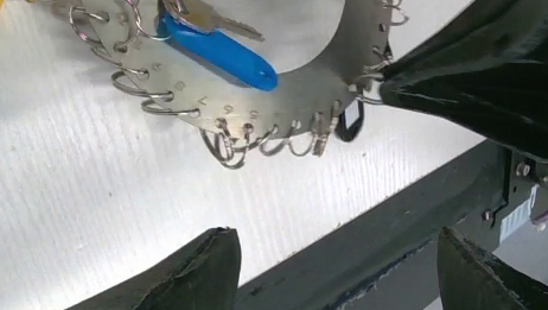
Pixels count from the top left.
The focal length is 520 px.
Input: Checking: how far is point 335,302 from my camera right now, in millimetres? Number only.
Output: 352
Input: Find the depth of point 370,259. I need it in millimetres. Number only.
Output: 364
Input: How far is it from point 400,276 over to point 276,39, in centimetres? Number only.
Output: 21.9
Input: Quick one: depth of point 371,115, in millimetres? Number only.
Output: 327
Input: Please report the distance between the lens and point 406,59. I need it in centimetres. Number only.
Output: 20.5
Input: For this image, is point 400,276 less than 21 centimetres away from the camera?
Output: Nope
